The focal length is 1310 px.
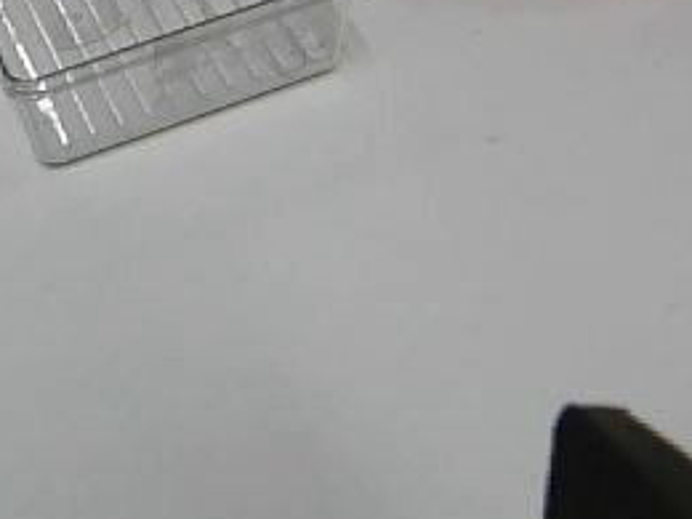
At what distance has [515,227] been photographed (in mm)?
454

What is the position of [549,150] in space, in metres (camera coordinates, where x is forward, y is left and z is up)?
(0.476, -0.071, 0.039)

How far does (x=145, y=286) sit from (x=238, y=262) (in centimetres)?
3.2

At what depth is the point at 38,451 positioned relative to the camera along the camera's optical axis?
1.300 feet

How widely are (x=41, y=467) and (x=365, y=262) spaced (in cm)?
12.6

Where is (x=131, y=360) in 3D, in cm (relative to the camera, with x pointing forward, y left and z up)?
(41.7, 6.8, -3.2)

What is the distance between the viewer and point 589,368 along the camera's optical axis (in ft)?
1.389

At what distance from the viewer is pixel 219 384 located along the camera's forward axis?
413 mm

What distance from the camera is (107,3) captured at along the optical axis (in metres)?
0.513

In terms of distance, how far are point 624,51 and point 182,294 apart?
0.195 metres

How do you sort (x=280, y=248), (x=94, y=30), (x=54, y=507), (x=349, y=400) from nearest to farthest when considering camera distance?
1. (x=54, y=507)
2. (x=349, y=400)
3. (x=280, y=248)
4. (x=94, y=30)

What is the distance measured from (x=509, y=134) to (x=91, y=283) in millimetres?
159

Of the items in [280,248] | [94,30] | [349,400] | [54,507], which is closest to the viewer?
[54,507]

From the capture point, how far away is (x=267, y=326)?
0.426 m

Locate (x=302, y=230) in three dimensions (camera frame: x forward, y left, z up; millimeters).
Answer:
(450, 15, 10)

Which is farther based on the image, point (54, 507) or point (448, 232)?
point (448, 232)

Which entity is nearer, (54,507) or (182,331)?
(54,507)

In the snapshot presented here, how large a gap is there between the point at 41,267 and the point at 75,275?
1.3cm

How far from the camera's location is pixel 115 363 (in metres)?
0.416

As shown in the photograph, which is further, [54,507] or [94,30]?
[94,30]

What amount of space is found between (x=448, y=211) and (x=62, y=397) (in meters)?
0.146

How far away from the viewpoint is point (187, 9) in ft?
1.681

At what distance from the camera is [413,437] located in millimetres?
406
